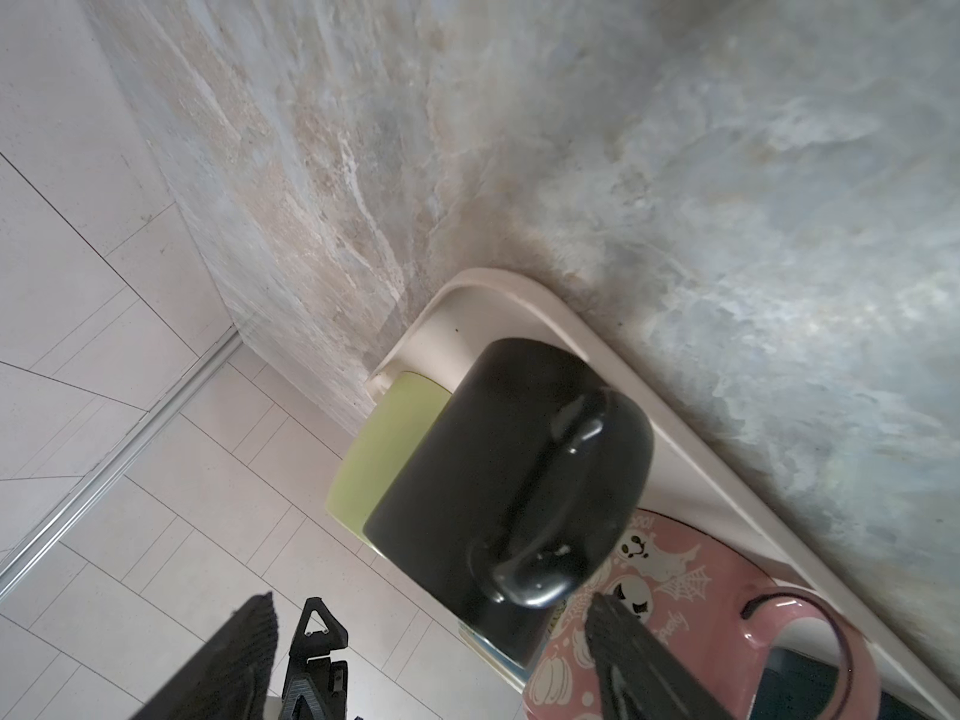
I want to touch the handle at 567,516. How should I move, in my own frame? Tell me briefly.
About 3.9 centimetres right, 0.3 centimetres up and 2.6 centimetres forward.

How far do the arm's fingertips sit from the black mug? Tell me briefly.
My estimate: 5.0 centimetres.

